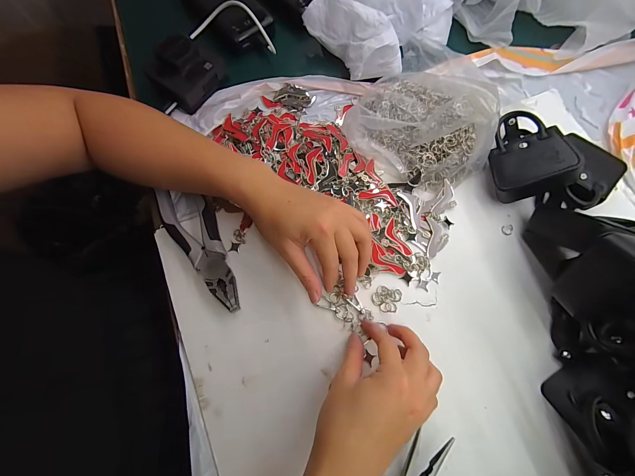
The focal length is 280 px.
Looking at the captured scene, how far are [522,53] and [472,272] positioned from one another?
32.8 centimetres

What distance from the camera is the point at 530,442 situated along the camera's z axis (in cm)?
28.0

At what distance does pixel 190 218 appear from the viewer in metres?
0.334

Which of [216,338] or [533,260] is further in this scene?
[533,260]

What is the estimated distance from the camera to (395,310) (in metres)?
0.309

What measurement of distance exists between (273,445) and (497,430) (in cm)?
22.1

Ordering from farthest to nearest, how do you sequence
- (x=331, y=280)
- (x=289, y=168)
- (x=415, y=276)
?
(x=289, y=168) → (x=415, y=276) → (x=331, y=280)

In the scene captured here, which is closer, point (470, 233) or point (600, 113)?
point (470, 233)

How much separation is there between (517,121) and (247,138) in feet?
1.106

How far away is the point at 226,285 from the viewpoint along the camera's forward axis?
0.296m

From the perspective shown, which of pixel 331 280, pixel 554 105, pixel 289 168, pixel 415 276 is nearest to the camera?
pixel 331 280

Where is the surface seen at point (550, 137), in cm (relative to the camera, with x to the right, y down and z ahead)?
(25.1, -10.9, 30.5)

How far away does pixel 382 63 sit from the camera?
1.206 feet

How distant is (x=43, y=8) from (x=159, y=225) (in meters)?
0.876

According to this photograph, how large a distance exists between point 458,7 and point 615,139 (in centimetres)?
27.9

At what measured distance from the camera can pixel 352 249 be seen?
0.901 feet

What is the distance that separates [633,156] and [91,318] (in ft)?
2.335

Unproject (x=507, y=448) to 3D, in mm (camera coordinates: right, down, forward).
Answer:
(185, 206, 277)

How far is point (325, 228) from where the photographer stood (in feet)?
0.811

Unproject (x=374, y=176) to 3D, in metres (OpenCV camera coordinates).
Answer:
(0.070, -0.074, 0.344)

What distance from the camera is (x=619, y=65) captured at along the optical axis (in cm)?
40.6

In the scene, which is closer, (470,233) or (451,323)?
(451,323)

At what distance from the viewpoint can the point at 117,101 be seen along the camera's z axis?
0.951ft
